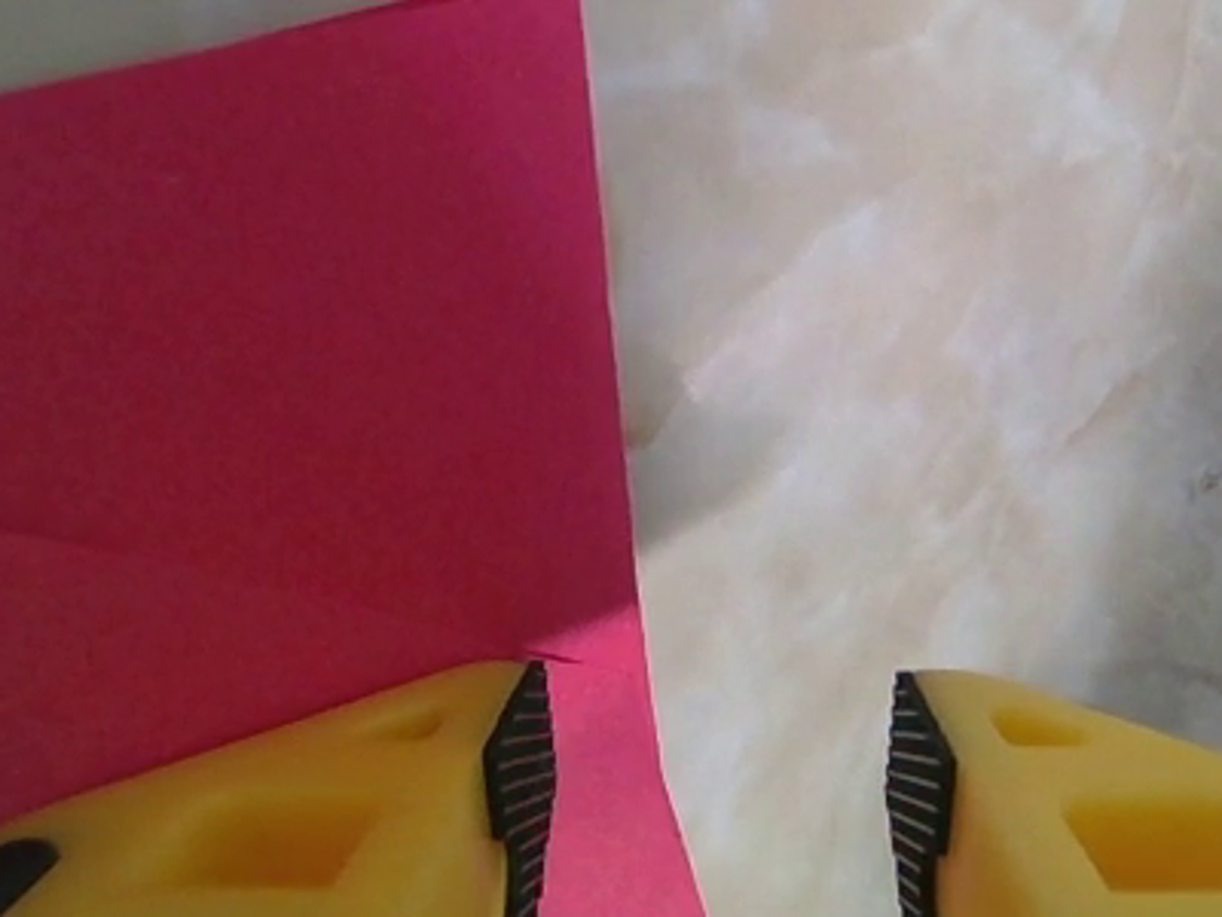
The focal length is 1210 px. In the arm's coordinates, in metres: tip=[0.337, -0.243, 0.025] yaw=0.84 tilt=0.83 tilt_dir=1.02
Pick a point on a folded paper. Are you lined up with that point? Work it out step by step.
Folded paper: pixel (181, 365)
Going straight down, the gripper lands at: (627, 666)
Error right in the image ≈ -0.033 m
Error up in the image ≈ 0.036 m
Image right, in the arm's axes = (cos(yaw), sin(yaw)) = (cos(0.84), sin(0.84)) = (0.667, 0.745)
Image up, in the arm's axes = (-sin(yaw), cos(yaw)) = (-0.745, 0.667)
Move = error right * image right + error up * image up = -0.033 * (0.667, 0.745) + 0.036 * (-0.745, 0.667) = (-0.049, -0.001) m
Target = tip + move = (0.337, -0.243) + (-0.049, -0.001) = (0.288, -0.244) m
Distance to move = sqrt((-0.049)^2 + (-0.001)^2) = 0.049 m
Lined up (within 0.02 m)? 0.049 >= 0.02, so no
